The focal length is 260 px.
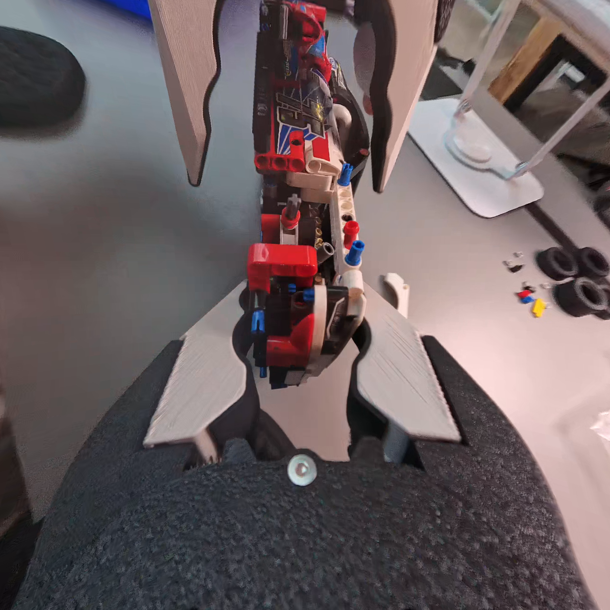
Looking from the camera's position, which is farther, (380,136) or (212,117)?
(212,117)

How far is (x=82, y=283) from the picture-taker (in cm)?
19.7

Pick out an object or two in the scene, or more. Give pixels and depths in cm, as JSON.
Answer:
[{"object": "red bent block", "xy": [280, 260], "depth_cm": 8.9}]

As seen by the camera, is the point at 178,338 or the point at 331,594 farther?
the point at 178,338

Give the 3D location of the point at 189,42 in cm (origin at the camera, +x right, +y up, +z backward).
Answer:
(-4.2, 9.6, -9.4)

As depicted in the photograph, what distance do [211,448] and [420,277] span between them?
0.264m

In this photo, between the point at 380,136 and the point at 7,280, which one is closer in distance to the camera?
the point at 380,136

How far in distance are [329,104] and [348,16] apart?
55.8cm

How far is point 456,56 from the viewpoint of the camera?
218.7 cm

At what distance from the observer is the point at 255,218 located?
0.844 ft

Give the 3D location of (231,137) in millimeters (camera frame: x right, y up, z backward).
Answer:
(-84, 192, -293)

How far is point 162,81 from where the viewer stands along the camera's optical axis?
0.997 feet

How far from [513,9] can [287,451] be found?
0.516 metres

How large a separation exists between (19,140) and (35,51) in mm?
103

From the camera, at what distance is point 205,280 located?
22.0 centimetres

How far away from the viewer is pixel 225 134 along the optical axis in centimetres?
29.3

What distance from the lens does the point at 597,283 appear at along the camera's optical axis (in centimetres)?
33.5

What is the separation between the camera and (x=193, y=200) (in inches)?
9.82
